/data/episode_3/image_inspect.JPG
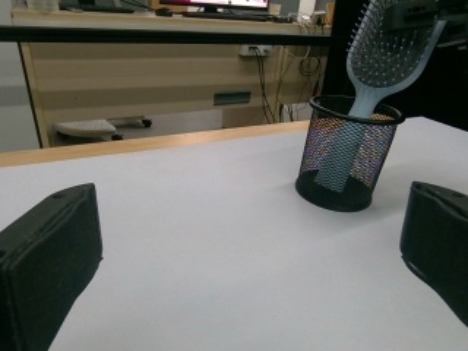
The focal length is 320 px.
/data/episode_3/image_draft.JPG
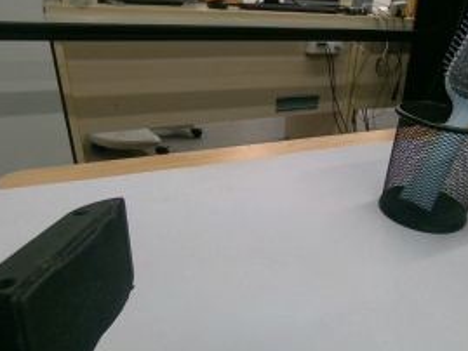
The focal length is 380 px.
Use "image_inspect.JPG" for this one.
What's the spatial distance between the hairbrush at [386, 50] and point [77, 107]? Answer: 130.4 centimetres
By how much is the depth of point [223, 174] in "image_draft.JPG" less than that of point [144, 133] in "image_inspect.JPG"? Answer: 163.0 centimetres
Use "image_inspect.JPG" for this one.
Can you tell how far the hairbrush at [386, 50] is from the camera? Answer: 30.3 centimetres
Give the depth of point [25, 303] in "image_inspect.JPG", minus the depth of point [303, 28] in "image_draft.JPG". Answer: -112.5 centimetres
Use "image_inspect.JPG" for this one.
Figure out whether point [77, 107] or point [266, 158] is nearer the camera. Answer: point [266, 158]
